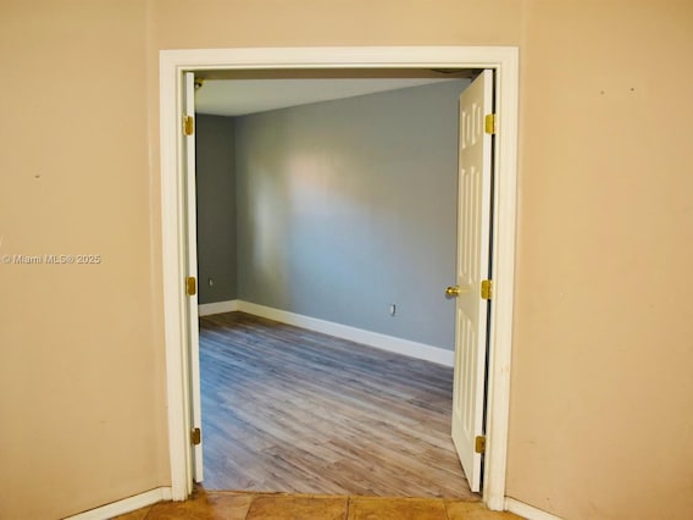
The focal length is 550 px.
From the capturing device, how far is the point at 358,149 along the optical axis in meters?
5.57

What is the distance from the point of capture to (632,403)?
7.28ft

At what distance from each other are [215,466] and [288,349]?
2.49m

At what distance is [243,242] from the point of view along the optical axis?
7198 millimetres

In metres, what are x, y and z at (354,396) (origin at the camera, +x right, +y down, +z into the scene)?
(0.06, 1.03, 4.17)

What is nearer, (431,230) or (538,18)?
(538,18)

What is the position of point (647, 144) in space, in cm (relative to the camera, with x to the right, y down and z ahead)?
(115, -44, 212)

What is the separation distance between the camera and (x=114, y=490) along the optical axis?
8.18 ft

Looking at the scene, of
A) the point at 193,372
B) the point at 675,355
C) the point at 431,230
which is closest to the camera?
the point at 675,355

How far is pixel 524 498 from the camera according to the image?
2509mm

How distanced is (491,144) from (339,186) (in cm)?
345

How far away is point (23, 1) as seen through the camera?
83.9 inches

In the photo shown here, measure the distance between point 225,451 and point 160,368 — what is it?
921 mm

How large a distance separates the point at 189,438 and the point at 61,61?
1.77 m

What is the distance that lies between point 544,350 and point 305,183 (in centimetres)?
424

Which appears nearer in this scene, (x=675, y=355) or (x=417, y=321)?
(x=675, y=355)

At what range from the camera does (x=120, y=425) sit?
248 cm

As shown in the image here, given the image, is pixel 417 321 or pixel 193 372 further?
pixel 417 321

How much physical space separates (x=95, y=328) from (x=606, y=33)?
8.02 feet

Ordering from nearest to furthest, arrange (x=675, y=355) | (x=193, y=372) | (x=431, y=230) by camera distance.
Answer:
(x=675, y=355) → (x=193, y=372) → (x=431, y=230)

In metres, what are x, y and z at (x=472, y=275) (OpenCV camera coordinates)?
(0.61, 0.07, 2.68)

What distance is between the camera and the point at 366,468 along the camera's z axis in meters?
3.01

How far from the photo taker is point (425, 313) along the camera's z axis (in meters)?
5.08
